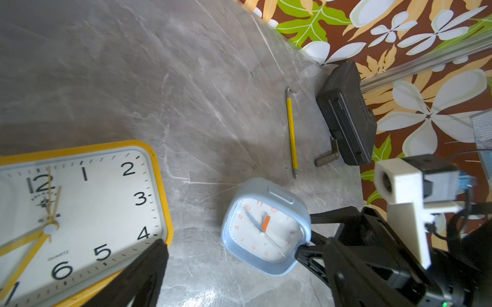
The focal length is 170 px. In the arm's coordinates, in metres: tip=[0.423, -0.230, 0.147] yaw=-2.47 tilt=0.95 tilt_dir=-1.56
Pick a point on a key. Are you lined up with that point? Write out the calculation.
Key: pixel (291, 132)
Spot straight below the gripper: (167, 221)
Offset right in the image ≈ 0.228 m
Offset up in the image ≈ 0.144 m
Image right, in the arm's axes = (cos(yaw), sin(yaw)) = (cos(-2.47), sin(-2.47)) = (-0.783, -0.622)
Image up, in the arm's axes = (-sin(yaw), cos(yaw)) = (0.622, -0.783)
Move = offset right × image right + offset up × image up = 0.228 × (-0.783, -0.622) + 0.144 × (0.622, -0.783) = (-0.089, -0.255) m
Target = tip + move = (0.423, -0.230) + (-0.089, -0.255) = (0.334, -0.485) m
Length of the move = √((-0.089)² + (-0.255)²) = 0.270 m
Lined up (within 0.02 m)? 0.270 ≥ 0.02, so no
